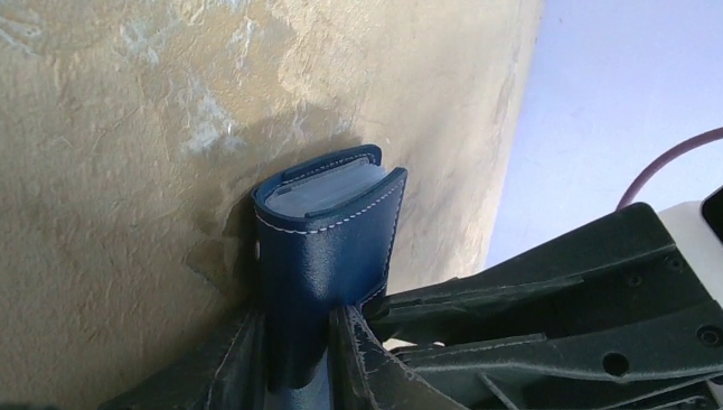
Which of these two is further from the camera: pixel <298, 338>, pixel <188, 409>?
Pixel <298, 338>
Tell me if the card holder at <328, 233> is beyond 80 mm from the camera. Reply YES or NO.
YES
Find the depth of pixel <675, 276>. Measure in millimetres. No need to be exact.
About 186 mm
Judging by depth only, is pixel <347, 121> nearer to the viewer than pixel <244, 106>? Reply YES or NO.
NO
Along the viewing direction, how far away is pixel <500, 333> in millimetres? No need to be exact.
About 191 mm
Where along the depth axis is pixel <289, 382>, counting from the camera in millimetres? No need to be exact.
About 140 mm
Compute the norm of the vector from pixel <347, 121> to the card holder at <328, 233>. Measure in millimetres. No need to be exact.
About 67 mm
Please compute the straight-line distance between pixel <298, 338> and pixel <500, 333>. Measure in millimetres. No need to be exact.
About 93 mm
